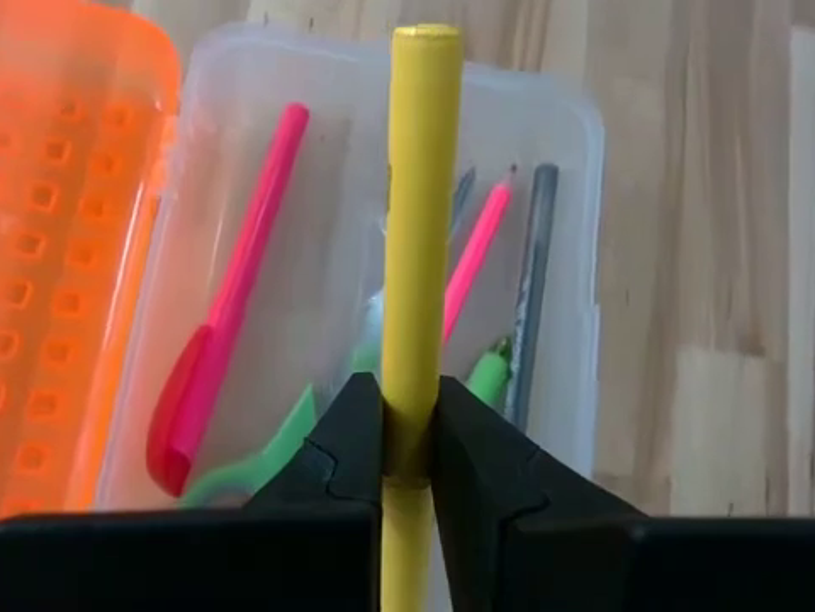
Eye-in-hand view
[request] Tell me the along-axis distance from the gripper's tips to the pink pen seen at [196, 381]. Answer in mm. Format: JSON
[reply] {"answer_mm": 56}
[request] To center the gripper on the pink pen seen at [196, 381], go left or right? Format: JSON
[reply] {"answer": "left"}
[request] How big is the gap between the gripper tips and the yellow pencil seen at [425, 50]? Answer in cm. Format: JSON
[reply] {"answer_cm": 6.6}
